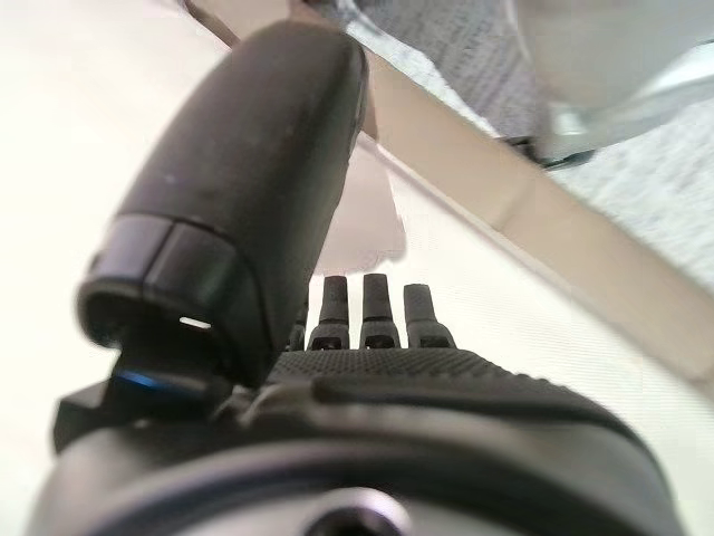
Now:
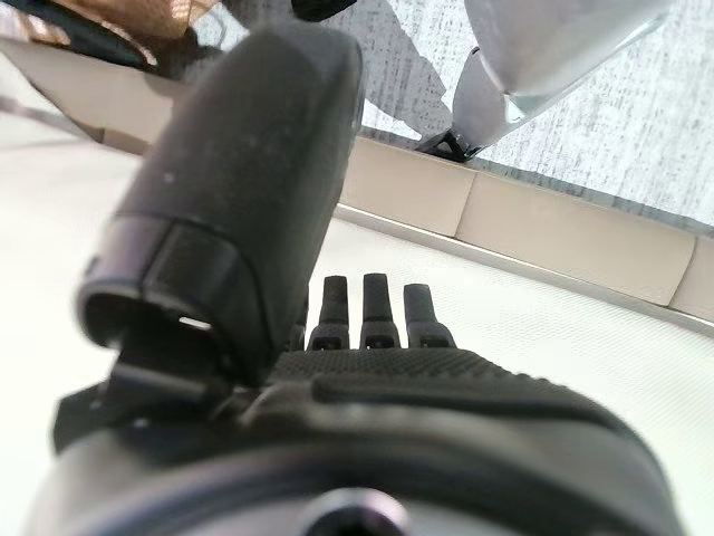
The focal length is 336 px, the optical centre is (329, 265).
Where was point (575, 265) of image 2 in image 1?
[594, 294]
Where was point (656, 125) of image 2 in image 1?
out of view
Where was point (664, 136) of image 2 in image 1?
out of view
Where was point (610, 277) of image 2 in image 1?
[626, 320]
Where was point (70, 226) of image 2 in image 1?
[135, 59]
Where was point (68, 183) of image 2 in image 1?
[148, 26]
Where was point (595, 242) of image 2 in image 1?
[625, 281]
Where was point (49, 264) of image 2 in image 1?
[104, 84]
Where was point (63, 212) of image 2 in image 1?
[133, 46]
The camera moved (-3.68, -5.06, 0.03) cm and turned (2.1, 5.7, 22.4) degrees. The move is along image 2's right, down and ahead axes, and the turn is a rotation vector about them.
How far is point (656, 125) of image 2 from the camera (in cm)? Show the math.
In image 1: out of view, so can't triangulate
Estimated depth ≈ 48.7 cm
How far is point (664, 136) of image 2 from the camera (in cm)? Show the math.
In image 1: out of view, so can't triangulate
Estimated depth ≈ 48.9 cm
